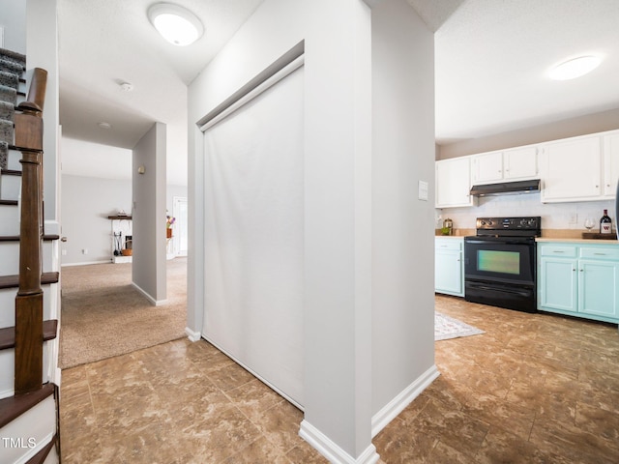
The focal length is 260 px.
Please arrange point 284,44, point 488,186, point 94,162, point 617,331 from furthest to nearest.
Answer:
point 94,162
point 488,186
point 617,331
point 284,44

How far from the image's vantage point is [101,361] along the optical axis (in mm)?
2115

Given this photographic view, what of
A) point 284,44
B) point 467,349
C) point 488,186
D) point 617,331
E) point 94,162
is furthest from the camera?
point 94,162

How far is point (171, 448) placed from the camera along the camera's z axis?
4.16 feet

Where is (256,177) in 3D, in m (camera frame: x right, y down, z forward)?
(-0.38, -0.39, 1.87)

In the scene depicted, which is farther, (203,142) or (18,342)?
(203,142)

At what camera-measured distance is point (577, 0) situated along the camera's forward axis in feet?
5.66

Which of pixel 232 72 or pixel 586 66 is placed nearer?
pixel 232 72

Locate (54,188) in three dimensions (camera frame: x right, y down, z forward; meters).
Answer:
(-1.73, -0.29, 1.79)

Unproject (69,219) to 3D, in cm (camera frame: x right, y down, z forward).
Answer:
(-672, -34, 735)

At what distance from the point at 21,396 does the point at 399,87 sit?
2314 millimetres

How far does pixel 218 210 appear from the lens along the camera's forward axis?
233 centimetres

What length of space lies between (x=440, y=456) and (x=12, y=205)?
8.34 ft

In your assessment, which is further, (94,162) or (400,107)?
(94,162)

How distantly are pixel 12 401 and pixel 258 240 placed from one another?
4.27 ft

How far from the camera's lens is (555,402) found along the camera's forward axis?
5.18 feet

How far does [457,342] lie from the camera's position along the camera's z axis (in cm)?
243

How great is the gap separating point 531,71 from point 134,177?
5.69m

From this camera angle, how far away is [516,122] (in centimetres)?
370

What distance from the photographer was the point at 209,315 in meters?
2.45

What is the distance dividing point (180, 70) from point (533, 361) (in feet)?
12.9

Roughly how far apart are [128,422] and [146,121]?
142 inches

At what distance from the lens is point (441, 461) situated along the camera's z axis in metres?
1.18
